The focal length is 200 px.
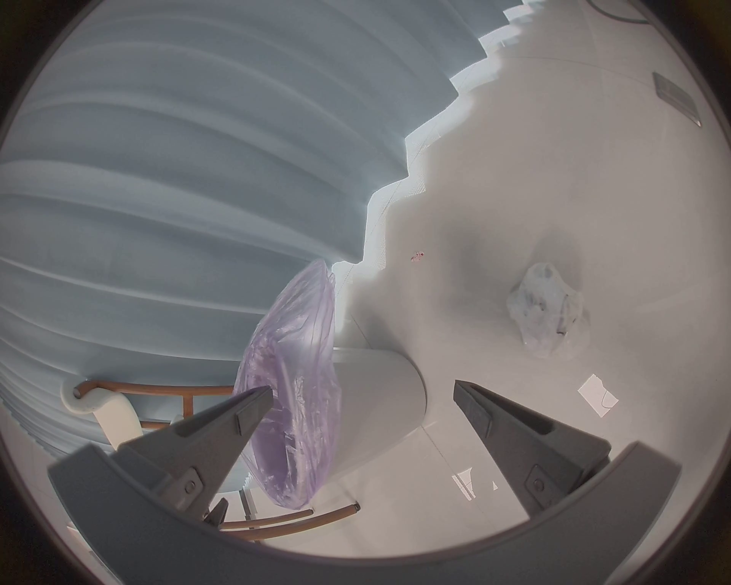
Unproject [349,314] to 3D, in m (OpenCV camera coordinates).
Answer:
(-0.039, 0.060, 0.532)

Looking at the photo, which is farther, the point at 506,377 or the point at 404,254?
the point at 404,254

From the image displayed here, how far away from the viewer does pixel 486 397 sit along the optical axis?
0.068 meters

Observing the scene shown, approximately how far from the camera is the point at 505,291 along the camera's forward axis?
256 mm

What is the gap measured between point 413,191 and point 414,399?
0.436m

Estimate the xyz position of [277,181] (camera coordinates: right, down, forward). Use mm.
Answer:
(-168, -214, 332)

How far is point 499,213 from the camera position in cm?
27.2

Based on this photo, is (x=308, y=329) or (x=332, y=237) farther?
(x=332, y=237)

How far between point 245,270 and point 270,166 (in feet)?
0.748

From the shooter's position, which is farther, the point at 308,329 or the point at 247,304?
the point at 247,304

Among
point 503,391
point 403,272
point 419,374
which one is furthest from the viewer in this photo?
point 403,272

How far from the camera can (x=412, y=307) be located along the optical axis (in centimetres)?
38.6

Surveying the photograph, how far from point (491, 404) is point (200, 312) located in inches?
23.67

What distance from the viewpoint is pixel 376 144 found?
329 millimetres

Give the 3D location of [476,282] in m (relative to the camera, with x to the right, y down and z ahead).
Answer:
(0.182, -0.016, 0.294)

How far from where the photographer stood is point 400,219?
446 mm

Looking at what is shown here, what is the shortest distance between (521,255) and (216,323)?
675 mm

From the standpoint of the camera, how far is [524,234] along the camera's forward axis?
0.240 metres

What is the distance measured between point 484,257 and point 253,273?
1.525ft

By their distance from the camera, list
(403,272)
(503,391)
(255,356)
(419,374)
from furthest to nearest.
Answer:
(403,272)
(419,374)
(503,391)
(255,356)

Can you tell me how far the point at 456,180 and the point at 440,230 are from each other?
11.2cm

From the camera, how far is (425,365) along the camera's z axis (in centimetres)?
34.0

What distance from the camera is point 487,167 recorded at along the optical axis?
0.289 meters
